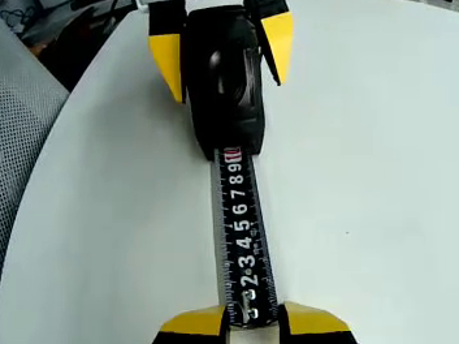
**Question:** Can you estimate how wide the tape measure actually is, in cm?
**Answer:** 2.4

